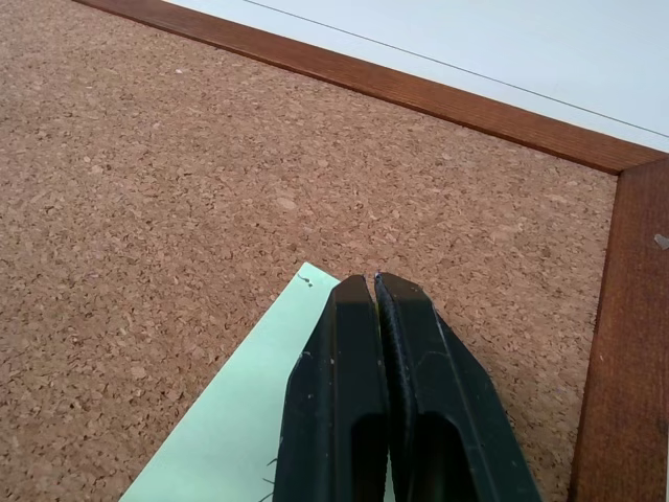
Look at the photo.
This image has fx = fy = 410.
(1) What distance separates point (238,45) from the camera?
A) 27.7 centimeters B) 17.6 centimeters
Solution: B
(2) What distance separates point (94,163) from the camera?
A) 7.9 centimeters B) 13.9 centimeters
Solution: B
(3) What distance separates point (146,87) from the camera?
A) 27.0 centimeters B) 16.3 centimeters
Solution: B
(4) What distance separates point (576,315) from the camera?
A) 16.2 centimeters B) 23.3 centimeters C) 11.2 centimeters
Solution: C
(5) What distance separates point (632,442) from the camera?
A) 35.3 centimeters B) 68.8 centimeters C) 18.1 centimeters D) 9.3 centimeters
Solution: D
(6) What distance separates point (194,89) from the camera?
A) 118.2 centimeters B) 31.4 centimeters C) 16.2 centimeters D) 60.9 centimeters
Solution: C
